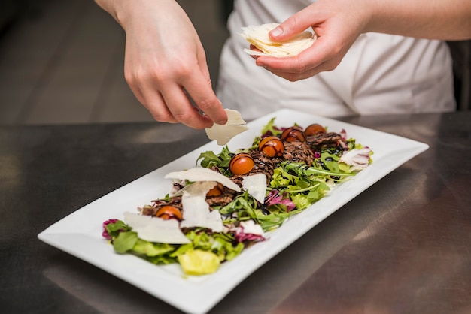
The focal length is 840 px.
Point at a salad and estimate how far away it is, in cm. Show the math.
Location: (238, 197)
Opposite edges: (116, 252), (355, 141)
Span in pixels = sqrt((355 - 116)^2 + (252 - 141)^2) = 264 px
Physical span ≈ 25.1 cm
Depth = focal length * physical span / span in pixels = 840 * 25.1 / 264 = 79.9 cm
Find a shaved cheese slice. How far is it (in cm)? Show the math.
Location: (203, 176)
Opposite edges: (166, 174), (240, 188)
Span in pixels = sqrt((240 - 166)^2 + (188 - 174)^2) = 75 px
Physical span ≈ 7.1 cm
Depth = focal length * physical span / span in pixels = 840 * 7.1 / 75 = 79.5 cm
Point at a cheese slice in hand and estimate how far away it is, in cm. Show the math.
Location: (274, 46)
Opposite edges: (240, 34), (311, 45)
Span in pixels = sqrt((311 - 240)^2 + (45 - 34)^2) = 72 px
Physical span ≈ 7.6 cm
Depth = focal length * physical span / span in pixels = 840 * 7.6 / 72 = 88.7 cm
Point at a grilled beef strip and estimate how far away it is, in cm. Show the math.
Location: (323, 140)
Opposite edges: (307, 142), (341, 138)
Span in pixels = sqrt((341 - 307)^2 + (142 - 138)^2) = 34 px
Physical span ≈ 3.7 cm
Depth = focal length * physical span / span in pixels = 840 * 3.7 / 34 = 91.4 cm
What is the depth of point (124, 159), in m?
0.964
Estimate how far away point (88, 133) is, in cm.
103.3
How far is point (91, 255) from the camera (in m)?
0.719
